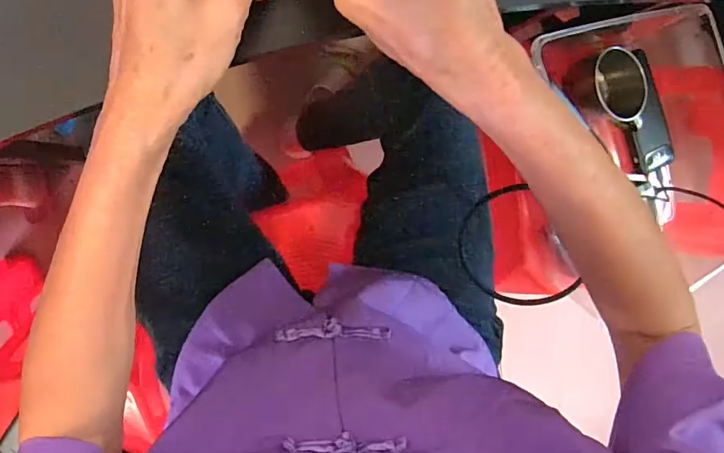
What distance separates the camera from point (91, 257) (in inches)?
8.26

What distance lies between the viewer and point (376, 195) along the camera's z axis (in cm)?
54.5

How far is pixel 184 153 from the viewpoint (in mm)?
493

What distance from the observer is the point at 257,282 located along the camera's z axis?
42.8 centimetres

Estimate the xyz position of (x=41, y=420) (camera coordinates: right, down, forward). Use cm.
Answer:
(-17.4, 10.7, 22.5)

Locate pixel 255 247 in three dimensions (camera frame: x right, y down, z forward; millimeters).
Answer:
(-103, 20, 487)

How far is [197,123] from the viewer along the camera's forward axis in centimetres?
51.2

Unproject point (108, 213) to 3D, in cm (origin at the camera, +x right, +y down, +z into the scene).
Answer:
(-11.0, -0.7, 20.3)

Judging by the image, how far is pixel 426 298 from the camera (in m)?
0.449

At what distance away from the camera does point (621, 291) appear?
0.870ft

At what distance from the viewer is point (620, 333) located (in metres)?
0.291

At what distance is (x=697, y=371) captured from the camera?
0.752 ft
